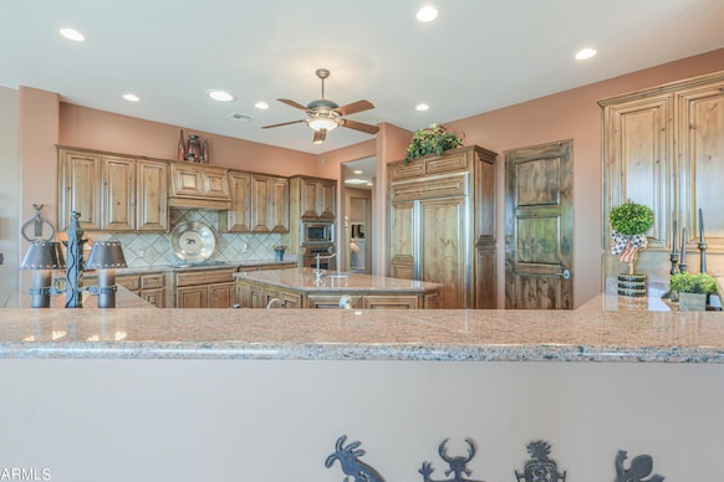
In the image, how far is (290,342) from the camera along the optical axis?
0.70 metres

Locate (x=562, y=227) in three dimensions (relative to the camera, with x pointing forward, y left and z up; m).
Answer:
(3.76, -2.16, 0.14)

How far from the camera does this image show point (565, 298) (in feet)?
12.3

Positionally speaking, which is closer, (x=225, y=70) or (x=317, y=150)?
(x=225, y=70)

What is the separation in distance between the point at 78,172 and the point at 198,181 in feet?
4.27

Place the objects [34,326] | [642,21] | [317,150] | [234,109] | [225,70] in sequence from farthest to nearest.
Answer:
[317,150] → [234,109] → [225,70] → [642,21] → [34,326]

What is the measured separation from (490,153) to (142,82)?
3.83 metres

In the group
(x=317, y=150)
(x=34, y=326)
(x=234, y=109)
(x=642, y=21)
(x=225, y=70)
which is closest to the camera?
(x=34, y=326)

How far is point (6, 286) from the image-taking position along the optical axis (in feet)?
11.8

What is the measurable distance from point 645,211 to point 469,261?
1780 millimetres

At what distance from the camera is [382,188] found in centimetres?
483

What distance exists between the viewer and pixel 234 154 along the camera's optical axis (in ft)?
17.9

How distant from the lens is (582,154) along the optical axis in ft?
11.8

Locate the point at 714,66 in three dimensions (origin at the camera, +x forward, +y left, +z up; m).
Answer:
(2.90, -2.95, 1.46)

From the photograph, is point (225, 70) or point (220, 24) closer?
point (220, 24)

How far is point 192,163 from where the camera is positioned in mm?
4722

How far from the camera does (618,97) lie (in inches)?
102

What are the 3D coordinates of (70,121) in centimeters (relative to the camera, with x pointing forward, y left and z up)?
(399, 339, 140)

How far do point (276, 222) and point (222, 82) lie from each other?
103 inches

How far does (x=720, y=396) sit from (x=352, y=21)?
268 cm

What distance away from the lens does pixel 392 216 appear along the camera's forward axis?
15.5 ft

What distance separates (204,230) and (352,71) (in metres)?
3.38

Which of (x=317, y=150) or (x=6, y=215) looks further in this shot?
(x=317, y=150)
